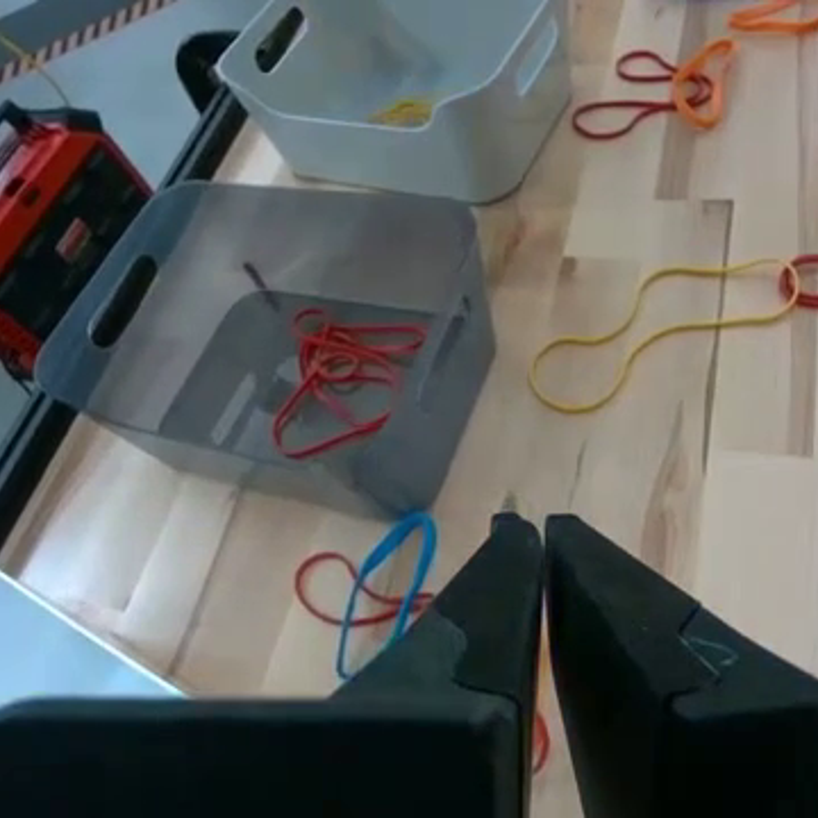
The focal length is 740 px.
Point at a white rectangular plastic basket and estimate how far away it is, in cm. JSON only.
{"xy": [460, 55], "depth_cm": 51.4}
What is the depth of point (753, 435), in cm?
32.8
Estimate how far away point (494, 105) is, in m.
0.39
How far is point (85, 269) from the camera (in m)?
1.64
